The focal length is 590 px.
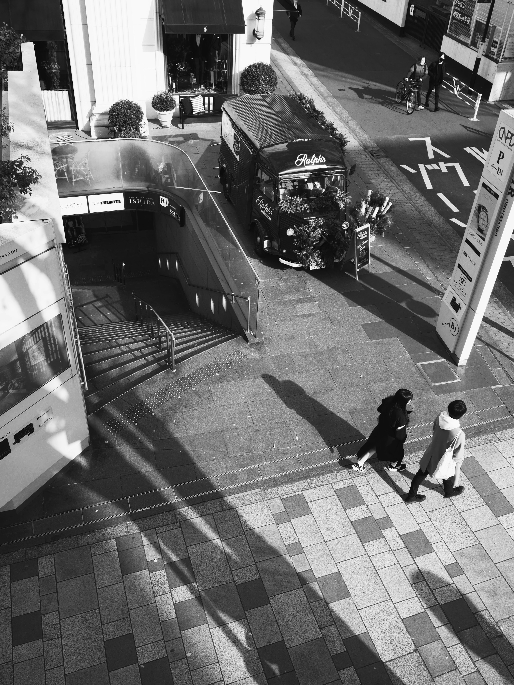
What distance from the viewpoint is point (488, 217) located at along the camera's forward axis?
8.99 meters

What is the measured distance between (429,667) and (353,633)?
33.8 inches

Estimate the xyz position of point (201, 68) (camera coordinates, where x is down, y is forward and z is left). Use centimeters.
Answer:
(-886, 1911, 180)

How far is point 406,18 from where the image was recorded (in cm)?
2550

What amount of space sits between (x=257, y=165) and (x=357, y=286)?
10.8 feet

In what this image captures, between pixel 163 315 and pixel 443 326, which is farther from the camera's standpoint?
pixel 163 315

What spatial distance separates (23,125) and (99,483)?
27.6ft

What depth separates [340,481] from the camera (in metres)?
8.33

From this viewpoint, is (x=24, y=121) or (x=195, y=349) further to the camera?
(x=24, y=121)

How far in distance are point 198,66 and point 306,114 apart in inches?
281

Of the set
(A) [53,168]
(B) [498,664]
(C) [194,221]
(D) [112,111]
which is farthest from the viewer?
(D) [112,111]

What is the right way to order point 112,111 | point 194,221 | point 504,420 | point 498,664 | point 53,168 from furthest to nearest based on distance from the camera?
1. point 112,111
2. point 194,221
3. point 53,168
4. point 504,420
5. point 498,664

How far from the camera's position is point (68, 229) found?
706 inches

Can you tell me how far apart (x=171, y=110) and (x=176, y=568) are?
14.4m

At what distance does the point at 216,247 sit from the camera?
40.1 feet

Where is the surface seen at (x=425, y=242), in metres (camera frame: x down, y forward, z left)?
(-2.30, 13.60, -3.88)

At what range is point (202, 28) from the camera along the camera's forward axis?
55.2 feet

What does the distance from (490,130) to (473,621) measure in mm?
16698

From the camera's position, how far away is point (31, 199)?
9.90 meters

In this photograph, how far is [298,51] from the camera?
945 inches

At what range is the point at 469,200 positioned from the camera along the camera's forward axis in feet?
50.7

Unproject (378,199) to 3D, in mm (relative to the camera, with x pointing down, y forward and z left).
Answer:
(-2982, 12297, -2534)

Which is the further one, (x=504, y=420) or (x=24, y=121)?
(x=24, y=121)
